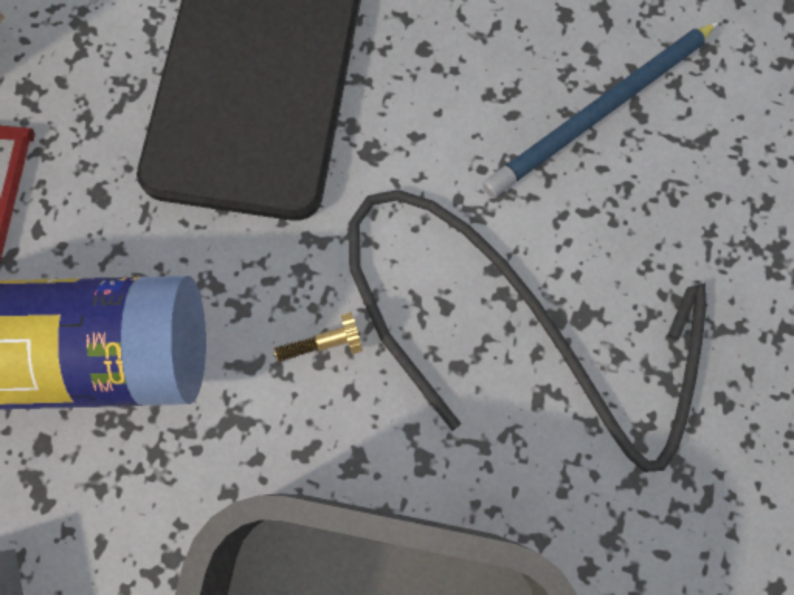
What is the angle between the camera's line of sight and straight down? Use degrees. 14
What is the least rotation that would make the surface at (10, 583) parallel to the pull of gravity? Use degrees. 0
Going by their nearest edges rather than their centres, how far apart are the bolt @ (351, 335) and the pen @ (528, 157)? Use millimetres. 68
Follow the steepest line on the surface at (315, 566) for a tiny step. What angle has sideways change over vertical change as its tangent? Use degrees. 90
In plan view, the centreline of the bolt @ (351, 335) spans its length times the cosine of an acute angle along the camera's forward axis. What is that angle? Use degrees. 74
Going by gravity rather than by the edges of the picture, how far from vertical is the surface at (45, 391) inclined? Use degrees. 33
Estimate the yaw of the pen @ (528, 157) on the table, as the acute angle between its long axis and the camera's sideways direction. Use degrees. 37
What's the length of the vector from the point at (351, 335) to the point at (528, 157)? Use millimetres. 94
